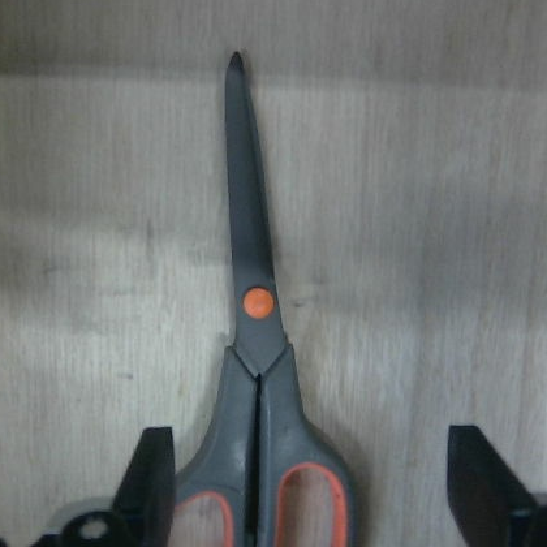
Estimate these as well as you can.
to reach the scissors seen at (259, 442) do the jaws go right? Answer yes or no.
No.
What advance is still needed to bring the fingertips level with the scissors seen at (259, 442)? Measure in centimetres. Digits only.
4.1
